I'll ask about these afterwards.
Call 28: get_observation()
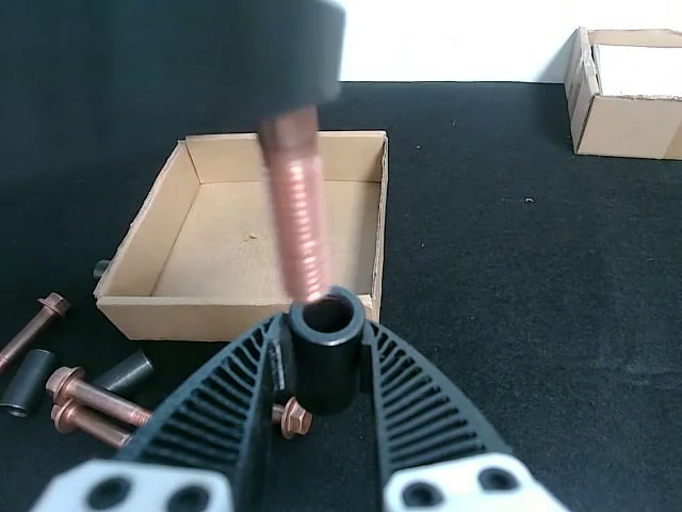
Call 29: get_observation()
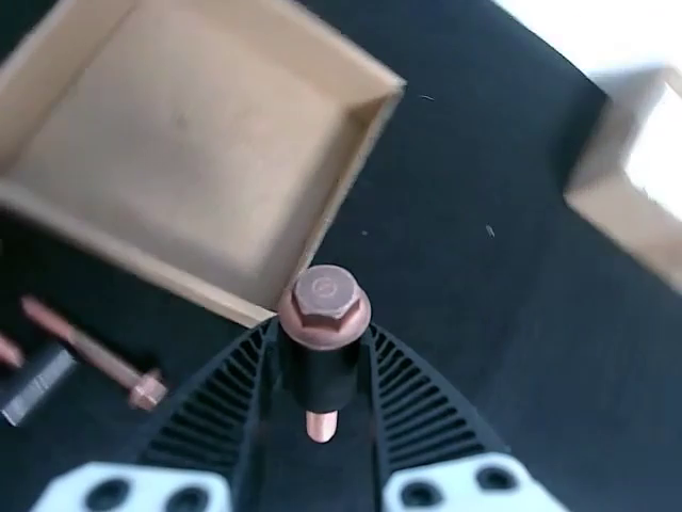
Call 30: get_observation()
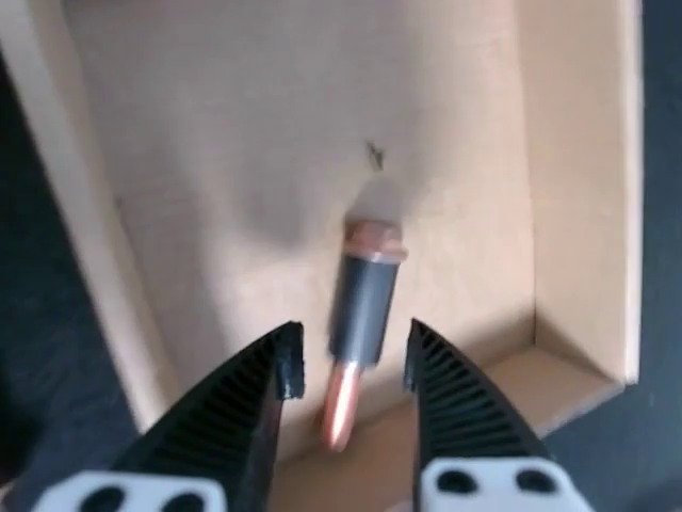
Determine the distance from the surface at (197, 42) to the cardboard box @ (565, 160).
Approx. 13.8 centimetres.
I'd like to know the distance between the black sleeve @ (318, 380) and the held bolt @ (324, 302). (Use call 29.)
Approx. 2.4 centimetres.
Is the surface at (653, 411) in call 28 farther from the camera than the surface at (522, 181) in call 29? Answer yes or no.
No.
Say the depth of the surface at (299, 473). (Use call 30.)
Approx. 17.8 centimetres.
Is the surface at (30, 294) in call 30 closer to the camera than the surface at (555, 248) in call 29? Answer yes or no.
Yes.
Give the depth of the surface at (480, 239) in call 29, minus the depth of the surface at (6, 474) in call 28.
7.4 centimetres.
